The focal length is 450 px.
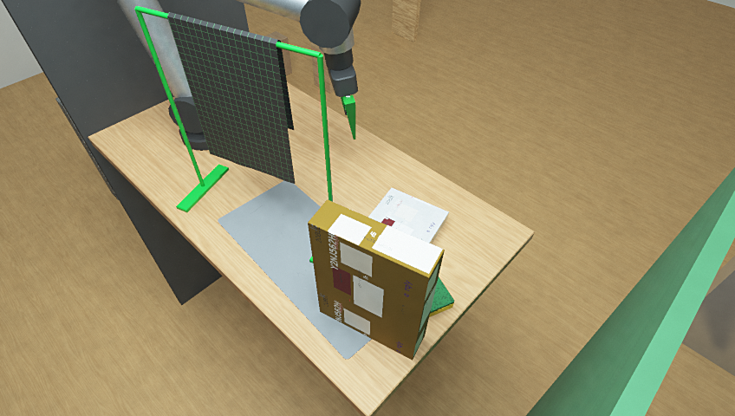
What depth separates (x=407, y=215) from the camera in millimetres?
1009

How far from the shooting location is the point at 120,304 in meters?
1.881

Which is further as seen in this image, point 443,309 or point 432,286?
point 443,309

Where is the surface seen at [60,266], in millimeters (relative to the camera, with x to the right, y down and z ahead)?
(-1367, 260, 2004)

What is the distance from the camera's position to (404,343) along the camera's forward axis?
783 mm

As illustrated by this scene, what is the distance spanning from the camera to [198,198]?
106.2 cm

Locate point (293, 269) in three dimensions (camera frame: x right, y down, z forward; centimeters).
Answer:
(-15.5, 12.9, 94.0)

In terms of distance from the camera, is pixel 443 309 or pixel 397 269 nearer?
pixel 397 269

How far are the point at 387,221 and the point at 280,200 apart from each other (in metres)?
0.267

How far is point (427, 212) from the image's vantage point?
1015 millimetres

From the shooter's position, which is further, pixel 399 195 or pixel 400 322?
pixel 399 195

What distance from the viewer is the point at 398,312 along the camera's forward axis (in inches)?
28.30

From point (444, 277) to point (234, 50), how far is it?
22.97 inches

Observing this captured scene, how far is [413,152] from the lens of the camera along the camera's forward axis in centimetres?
253.7

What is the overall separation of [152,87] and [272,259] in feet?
2.279

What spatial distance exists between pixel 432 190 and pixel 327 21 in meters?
0.462

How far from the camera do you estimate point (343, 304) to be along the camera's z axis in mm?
800

